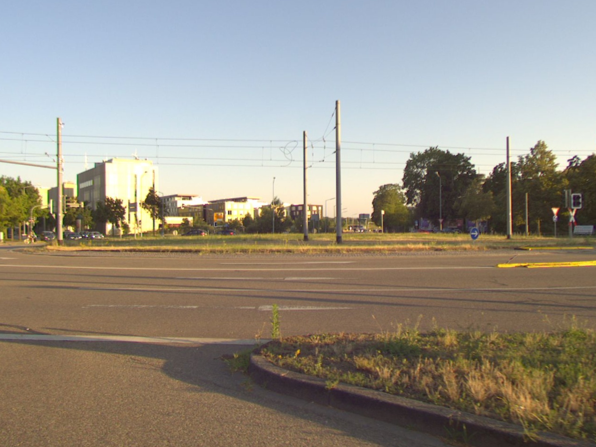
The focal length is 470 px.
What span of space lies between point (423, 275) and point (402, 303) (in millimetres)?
4432

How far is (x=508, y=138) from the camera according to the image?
40.4 metres

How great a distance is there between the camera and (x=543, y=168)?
66.2 metres

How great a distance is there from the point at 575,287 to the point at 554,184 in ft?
205

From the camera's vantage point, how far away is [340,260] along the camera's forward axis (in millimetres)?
17748

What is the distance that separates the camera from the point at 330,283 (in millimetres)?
11239

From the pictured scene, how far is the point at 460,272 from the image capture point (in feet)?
43.5

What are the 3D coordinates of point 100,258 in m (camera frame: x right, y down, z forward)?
(-8.84, 1.52, 20.79)

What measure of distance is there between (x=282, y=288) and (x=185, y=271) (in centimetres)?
507

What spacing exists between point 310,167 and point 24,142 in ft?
62.5

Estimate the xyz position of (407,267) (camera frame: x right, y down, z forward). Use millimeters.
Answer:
(3449, 1339, 14752)

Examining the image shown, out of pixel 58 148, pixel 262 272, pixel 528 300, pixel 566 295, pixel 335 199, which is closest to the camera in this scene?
pixel 528 300

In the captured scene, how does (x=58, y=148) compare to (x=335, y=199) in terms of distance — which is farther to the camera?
(x=58, y=148)

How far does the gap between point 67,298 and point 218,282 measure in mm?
3415

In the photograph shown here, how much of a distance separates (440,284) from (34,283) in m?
10.0

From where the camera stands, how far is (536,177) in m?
65.6

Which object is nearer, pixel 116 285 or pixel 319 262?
pixel 116 285

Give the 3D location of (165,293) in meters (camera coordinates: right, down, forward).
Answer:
(-2.82, 1.45, 9.90)

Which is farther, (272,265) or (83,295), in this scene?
(272,265)

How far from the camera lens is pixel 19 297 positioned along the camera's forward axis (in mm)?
9610

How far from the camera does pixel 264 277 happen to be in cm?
1253

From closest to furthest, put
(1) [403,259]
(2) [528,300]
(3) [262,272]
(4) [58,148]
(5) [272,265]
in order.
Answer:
(2) [528,300] → (3) [262,272] → (5) [272,265] → (1) [403,259] → (4) [58,148]

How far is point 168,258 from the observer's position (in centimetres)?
1945
